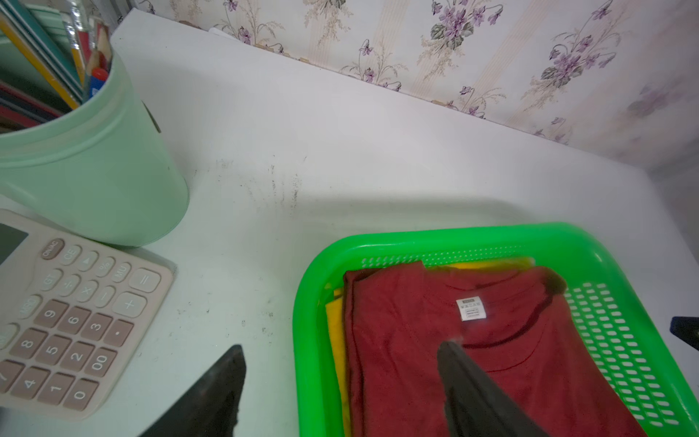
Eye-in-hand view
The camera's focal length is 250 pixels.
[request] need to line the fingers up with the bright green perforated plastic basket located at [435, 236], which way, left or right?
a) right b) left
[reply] a
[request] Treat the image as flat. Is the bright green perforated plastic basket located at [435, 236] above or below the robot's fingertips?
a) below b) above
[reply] b
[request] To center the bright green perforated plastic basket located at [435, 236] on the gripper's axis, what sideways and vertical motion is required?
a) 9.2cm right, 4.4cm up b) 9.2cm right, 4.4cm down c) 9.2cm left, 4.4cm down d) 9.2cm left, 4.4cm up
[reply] b
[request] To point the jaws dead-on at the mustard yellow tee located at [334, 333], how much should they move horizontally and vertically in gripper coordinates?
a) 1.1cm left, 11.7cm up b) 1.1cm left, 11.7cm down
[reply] b
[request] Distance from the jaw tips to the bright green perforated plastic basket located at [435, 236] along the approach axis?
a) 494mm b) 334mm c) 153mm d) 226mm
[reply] c
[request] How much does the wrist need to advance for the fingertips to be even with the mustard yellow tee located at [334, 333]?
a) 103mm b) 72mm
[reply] a
